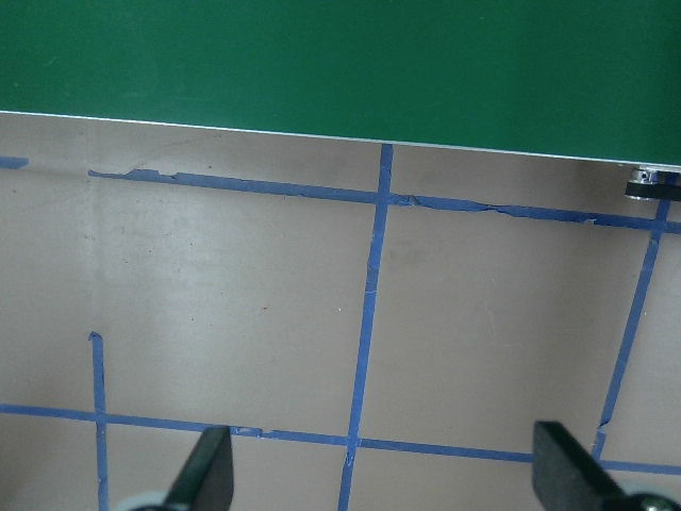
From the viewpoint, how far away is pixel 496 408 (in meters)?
0.469

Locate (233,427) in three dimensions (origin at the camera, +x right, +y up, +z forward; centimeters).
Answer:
(-10.6, -16.7, 48.0)

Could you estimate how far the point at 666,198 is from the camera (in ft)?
1.207

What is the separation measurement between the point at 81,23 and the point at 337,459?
1.385 ft

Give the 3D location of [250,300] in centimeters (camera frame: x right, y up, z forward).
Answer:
(-8.3, -4.1, 44.6)

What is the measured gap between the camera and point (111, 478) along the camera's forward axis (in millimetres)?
498

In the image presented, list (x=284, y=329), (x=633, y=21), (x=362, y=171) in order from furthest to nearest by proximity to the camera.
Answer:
(x=284, y=329), (x=362, y=171), (x=633, y=21)

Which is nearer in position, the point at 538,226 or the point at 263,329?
the point at 538,226

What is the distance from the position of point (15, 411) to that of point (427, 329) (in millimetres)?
406

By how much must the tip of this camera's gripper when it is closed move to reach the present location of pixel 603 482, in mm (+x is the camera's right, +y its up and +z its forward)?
(47, 6, -49)

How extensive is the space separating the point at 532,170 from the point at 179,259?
0.312 metres

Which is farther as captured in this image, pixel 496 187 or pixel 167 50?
pixel 496 187

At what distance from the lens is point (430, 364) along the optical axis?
0.459 m

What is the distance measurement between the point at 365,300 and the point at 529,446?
0.718ft

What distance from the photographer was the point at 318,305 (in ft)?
1.464

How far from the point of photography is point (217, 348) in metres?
0.459

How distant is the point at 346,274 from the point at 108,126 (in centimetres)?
23.4

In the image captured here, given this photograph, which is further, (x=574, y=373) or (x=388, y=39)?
(x=574, y=373)

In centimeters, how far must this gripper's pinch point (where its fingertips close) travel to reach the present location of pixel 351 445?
34.7

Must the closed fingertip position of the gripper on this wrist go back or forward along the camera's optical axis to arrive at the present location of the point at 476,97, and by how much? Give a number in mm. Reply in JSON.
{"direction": "forward", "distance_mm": 167}

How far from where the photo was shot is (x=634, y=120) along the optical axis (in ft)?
1.080

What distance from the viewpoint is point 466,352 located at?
455mm

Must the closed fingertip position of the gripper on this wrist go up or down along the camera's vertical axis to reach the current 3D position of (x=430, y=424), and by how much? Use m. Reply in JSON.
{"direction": "down", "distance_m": 0.104}

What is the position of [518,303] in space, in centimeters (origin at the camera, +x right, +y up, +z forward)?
(15.7, -4.3, 44.2)

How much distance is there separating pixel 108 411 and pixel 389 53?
0.413 metres

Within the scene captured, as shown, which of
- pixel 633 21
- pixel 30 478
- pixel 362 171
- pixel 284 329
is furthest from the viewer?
pixel 30 478

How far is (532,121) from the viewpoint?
33.0 cm
